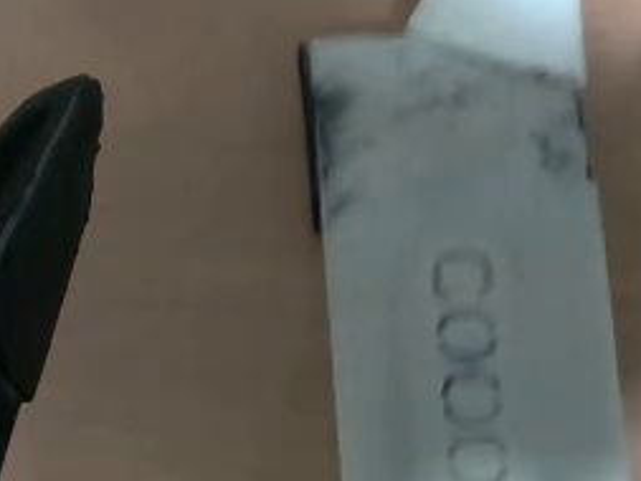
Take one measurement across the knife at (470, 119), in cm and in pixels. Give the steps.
True size ≈ 4.4 cm
Opposite edges: (307, 129), (580, 114)
Size in the image = √((580 - 307)² + (129 - 114)²) = 273 px
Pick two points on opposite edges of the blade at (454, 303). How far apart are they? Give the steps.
True size ≈ 4.2 cm
Opposite edges: (331, 315), (606, 289)
Size in the image = √((606 - 331)² + (315 - 289)²) = 276 px
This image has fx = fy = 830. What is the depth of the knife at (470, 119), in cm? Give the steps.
Depth = focal length · true size / size in the image = 830 · 4.4 / 273 = 13.4 cm
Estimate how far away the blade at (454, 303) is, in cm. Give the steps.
Depth = focal length · true size / size in the image = 830 · 4.2 / 276 = 12.6 cm
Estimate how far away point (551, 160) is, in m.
0.13
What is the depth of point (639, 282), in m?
0.14
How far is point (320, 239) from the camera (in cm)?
13.9
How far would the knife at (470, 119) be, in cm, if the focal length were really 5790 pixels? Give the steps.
Depth = focal length · true size / size in the image = 5790 · 4.4 / 273 = 93.3 cm
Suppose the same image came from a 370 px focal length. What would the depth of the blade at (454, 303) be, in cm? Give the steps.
Depth = focal length · true size / size in the image = 370 · 4.2 / 276 = 5.6 cm
